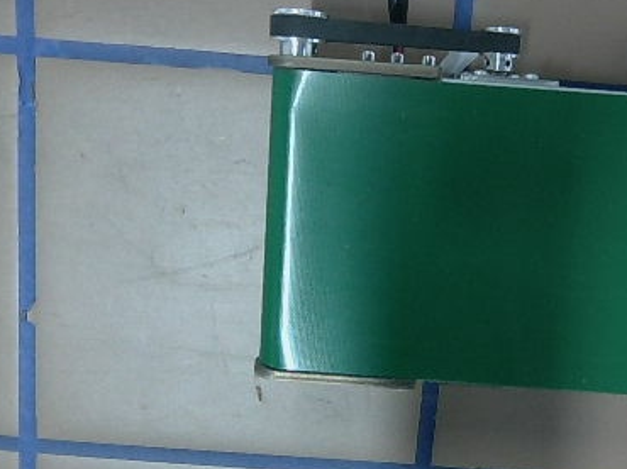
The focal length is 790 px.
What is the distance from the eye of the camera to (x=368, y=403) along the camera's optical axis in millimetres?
478

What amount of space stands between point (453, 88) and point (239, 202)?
0.497 feet

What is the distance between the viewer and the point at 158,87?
44.7cm

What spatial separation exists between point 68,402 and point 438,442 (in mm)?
226

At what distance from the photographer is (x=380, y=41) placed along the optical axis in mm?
369

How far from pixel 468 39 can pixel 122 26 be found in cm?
19.1

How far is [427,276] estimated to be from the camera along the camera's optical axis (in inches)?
15.07

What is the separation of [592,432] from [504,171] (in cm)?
19.8

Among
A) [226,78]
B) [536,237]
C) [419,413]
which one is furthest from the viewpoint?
[419,413]

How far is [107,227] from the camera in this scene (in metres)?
0.47

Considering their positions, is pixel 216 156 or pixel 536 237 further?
pixel 216 156

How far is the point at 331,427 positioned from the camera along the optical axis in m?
0.48

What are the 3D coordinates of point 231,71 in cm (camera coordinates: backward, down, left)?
(-44.1, -9.0, 4.5)

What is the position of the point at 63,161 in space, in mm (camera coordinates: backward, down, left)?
(-460, -41, 141)

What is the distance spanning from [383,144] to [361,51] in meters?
0.05

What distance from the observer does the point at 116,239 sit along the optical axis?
46.8 cm

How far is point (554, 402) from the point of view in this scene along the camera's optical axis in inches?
18.40

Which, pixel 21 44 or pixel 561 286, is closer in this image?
pixel 561 286

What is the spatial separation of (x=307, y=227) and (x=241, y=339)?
0.12 m

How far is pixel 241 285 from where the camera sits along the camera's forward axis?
1.534ft

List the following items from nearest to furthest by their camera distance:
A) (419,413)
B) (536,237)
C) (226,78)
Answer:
(536,237), (226,78), (419,413)

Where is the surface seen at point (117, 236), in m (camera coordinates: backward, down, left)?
(-0.467, 0.001, 0.113)

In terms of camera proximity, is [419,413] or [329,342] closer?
[329,342]
